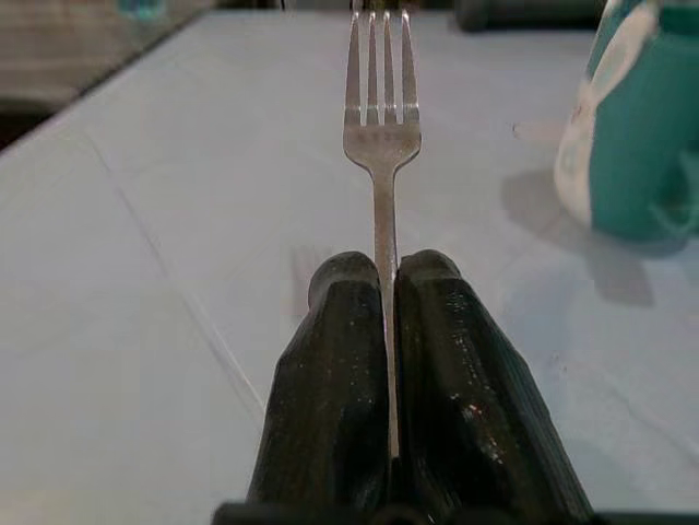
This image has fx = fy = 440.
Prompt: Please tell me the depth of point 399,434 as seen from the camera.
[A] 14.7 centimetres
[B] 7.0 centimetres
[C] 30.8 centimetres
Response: [B]

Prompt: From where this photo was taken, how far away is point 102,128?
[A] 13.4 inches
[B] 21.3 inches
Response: [A]

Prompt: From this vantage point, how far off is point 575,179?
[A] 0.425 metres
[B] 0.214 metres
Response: [B]

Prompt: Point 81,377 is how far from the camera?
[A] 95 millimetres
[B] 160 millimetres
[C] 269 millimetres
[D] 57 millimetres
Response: [B]

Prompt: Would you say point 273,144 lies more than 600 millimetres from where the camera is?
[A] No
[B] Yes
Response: [A]

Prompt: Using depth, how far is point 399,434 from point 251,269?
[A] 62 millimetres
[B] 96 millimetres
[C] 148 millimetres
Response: [C]

